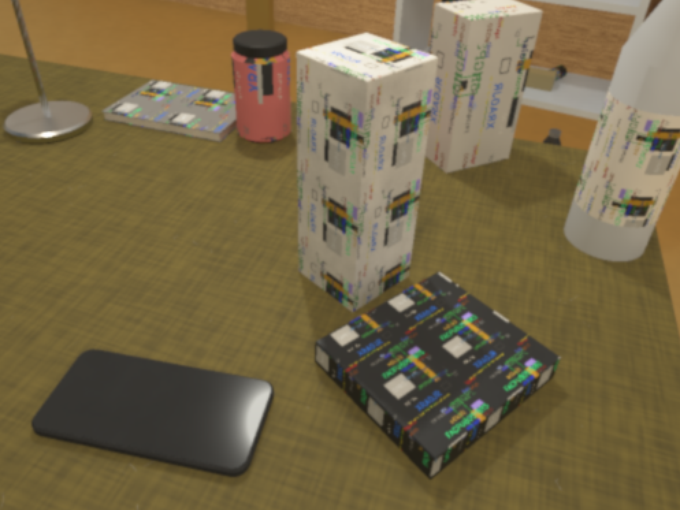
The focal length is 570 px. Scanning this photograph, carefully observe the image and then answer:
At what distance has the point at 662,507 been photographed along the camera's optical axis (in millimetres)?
361

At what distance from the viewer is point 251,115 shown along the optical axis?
0.684 m

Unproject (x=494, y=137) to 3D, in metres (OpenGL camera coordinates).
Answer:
(0.182, 0.139, -0.670)

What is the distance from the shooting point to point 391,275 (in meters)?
0.499

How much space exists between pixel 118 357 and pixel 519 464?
29.0 cm

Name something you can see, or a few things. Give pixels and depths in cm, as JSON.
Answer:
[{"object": "jar", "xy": [262, 85], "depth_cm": 65.9}, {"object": "phone", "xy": [158, 412], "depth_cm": 39.0}, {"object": "box", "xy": [360, 162], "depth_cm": 39.4}]

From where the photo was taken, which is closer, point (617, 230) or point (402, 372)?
point (402, 372)

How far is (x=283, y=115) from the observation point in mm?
698

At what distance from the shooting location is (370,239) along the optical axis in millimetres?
447

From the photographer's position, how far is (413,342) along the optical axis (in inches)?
16.80

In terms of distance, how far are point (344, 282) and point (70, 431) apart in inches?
8.80

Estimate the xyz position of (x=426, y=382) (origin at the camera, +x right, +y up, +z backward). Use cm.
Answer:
(5.9, -8.7, -39.9)

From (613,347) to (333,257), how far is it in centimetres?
23.4

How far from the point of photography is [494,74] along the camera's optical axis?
0.614 m

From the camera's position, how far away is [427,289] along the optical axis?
0.473 m

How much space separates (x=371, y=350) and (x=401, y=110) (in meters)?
0.173
